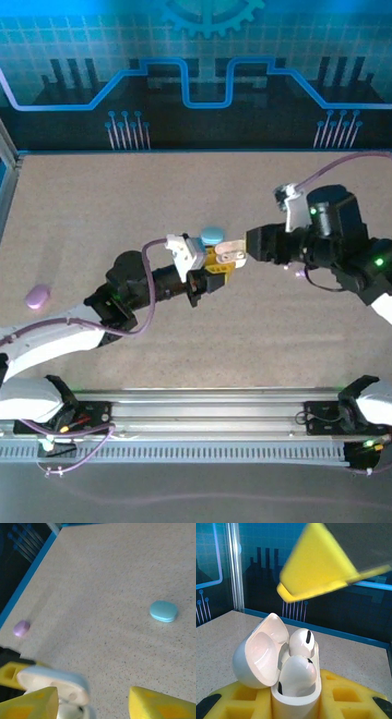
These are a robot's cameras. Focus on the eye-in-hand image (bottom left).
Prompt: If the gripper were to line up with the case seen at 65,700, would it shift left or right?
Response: Left

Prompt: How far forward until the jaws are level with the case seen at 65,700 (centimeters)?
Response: 1.8 cm

